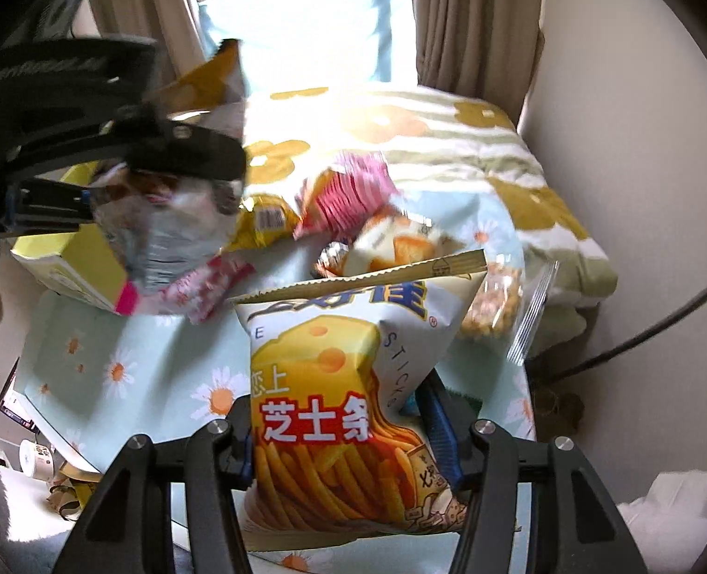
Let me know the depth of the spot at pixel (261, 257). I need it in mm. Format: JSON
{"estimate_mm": 277}

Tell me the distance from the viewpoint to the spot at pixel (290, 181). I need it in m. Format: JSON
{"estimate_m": 0.620}

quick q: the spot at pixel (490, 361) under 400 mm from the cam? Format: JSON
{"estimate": true}

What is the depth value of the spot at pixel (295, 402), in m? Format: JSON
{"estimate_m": 0.071}

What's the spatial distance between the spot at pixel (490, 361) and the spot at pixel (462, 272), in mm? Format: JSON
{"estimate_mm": 140}

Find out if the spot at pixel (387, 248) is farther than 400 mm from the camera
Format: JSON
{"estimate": false}

